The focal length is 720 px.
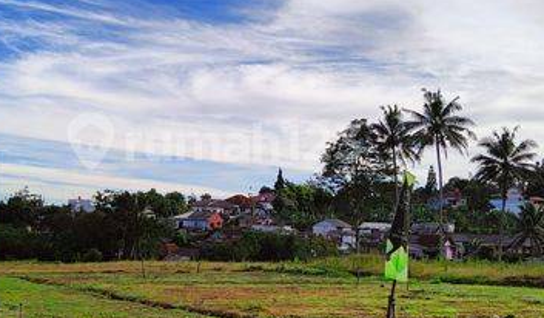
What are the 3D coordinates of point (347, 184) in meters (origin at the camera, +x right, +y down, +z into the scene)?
(7.64, 2.61, 74.39)

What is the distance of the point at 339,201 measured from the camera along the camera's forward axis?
258ft

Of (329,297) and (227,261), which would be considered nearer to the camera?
(329,297)

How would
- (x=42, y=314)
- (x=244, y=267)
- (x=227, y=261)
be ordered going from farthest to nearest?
1. (x=227, y=261)
2. (x=244, y=267)
3. (x=42, y=314)

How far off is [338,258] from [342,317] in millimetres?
35024

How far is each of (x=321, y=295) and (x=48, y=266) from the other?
107ft

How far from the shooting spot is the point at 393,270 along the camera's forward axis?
15.9m

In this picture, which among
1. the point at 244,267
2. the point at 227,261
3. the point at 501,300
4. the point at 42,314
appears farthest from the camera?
the point at 227,261

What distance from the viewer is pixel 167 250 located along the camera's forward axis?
7397cm

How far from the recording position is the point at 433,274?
46.2 meters

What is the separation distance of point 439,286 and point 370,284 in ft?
12.2

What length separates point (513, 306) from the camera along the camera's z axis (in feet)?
89.9

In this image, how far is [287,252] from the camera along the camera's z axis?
67.1 meters

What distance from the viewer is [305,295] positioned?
104ft

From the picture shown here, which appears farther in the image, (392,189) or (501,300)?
(392,189)

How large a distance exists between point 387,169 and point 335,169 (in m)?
6.05

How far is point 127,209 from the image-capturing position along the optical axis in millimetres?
67663

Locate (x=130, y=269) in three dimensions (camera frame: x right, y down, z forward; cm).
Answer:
(-1026, 796, 5119)

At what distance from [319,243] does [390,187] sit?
31.1 ft

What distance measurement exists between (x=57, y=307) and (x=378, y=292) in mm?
16208

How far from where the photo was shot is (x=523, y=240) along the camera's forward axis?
68.2m

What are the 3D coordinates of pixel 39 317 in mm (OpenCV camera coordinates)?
(-6655, 4523, 20105)

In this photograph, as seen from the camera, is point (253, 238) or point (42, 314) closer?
point (42, 314)
